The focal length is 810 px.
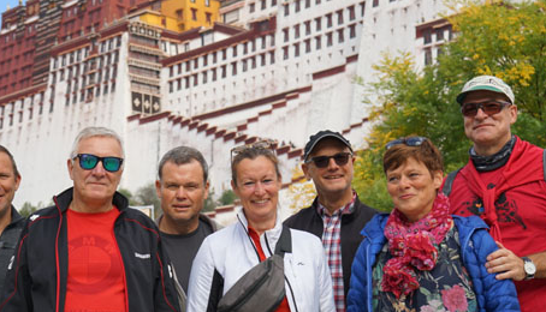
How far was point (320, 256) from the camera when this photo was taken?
363cm

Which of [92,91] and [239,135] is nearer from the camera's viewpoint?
[239,135]

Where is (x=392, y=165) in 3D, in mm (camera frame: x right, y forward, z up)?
(514, 3518, -38)

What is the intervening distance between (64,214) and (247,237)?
32.6 inches

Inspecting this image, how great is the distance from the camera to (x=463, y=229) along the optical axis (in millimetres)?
3365

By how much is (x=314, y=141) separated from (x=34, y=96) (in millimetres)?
58177

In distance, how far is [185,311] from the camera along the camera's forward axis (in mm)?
3705

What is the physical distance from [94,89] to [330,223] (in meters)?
52.0

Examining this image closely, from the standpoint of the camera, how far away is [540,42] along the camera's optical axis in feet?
53.6

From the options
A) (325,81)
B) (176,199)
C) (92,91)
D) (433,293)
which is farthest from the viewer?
(92,91)

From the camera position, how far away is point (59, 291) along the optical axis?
3400 millimetres

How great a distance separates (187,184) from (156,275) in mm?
832

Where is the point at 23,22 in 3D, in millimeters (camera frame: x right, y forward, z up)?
(-22282, 71043, 11970)

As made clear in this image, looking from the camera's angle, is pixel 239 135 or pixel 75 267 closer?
pixel 75 267

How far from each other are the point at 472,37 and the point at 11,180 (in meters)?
14.7

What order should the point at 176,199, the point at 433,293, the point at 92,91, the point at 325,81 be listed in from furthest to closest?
the point at 92,91 > the point at 325,81 > the point at 176,199 > the point at 433,293

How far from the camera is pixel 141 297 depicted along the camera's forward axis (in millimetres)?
3494

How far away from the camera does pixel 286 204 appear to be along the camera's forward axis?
3364cm

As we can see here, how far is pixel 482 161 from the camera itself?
12.7 ft

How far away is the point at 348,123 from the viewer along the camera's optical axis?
136 feet

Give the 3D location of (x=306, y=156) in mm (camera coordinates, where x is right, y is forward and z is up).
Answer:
(169, 4179, -3)

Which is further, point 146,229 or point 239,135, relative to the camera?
point 239,135

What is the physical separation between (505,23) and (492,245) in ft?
47.9
